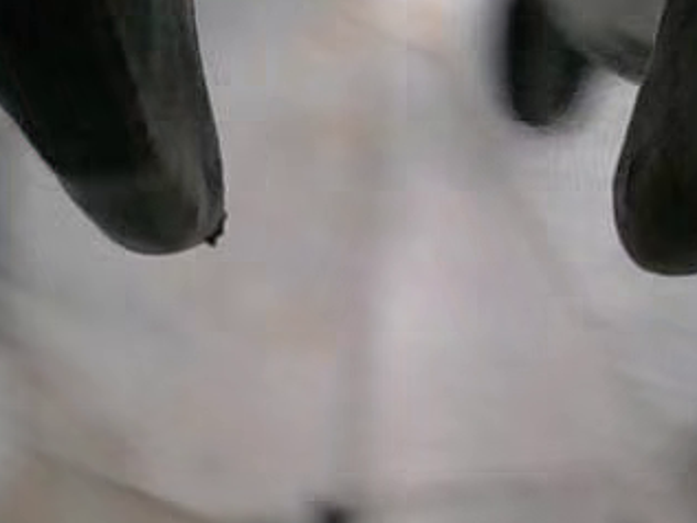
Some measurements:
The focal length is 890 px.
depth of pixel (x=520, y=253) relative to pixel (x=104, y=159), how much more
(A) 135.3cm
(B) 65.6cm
B
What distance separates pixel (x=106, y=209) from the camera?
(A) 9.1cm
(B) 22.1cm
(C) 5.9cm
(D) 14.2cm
A
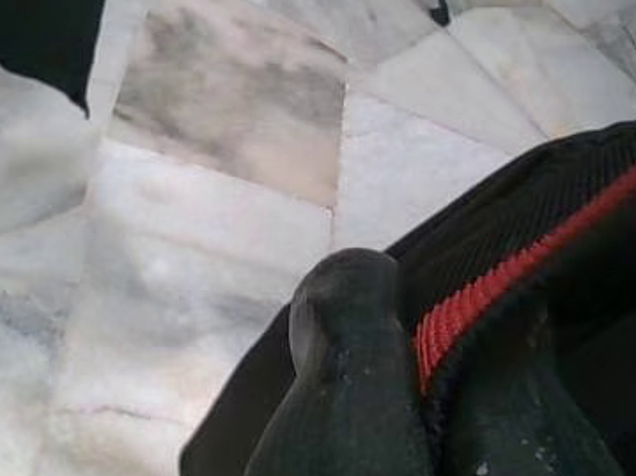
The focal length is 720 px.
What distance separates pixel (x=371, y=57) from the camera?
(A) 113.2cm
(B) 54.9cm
A
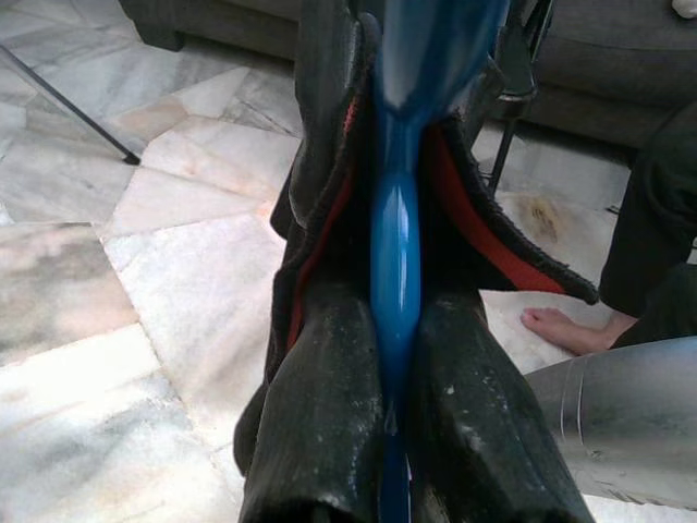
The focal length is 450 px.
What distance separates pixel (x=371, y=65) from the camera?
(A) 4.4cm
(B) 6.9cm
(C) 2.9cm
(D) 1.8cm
B
